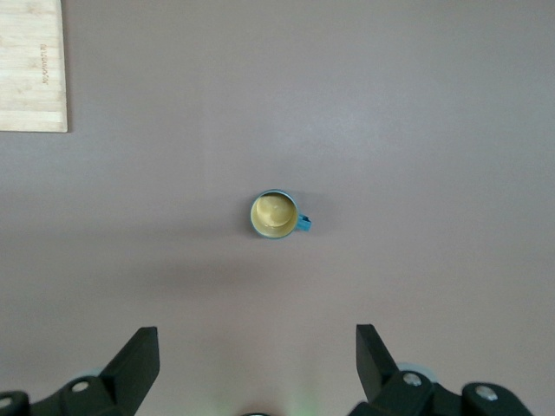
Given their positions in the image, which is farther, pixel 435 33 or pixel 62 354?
pixel 62 354

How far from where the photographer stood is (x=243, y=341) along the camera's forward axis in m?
0.683

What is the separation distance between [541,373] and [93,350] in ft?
3.035

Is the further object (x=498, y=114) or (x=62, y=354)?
(x=62, y=354)

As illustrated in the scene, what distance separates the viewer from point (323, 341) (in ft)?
2.235

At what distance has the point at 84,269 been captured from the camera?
26.17 inches

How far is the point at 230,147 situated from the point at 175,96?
0.451ft

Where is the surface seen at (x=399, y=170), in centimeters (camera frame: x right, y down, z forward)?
(22.7, -7.4, 63.5)

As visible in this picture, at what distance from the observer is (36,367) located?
2.274 feet

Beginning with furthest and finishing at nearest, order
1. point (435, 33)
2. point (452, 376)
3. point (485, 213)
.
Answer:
point (452, 376) → point (485, 213) → point (435, 33)

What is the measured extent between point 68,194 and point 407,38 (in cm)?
70.1

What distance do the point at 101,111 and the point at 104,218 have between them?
0.670ft

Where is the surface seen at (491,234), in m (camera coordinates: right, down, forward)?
(0.413, 0.049, 0.649)

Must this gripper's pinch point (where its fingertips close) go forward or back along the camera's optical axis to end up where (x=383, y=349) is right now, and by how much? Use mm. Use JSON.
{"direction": "back", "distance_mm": 37}

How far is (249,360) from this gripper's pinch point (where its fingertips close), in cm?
58.4

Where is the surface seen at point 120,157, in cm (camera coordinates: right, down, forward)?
(-30.2, -9.9, 63.5)

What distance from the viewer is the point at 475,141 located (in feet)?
2.056

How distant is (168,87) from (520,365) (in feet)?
2.925

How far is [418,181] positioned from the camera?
25.09 inches

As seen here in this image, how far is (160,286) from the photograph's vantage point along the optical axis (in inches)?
26.31

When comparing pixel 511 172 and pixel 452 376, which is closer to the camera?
pixel 511 172

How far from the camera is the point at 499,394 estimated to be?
3.68 inches

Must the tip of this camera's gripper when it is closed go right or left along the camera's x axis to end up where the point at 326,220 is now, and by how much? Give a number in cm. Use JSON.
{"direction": "right", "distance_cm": 10.1}

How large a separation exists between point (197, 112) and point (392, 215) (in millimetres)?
418

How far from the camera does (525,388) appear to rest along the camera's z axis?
0.690m

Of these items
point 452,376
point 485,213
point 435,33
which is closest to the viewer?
point 435,33

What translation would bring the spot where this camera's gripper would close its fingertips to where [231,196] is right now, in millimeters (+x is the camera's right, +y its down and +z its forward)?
(-80, -85, 480)
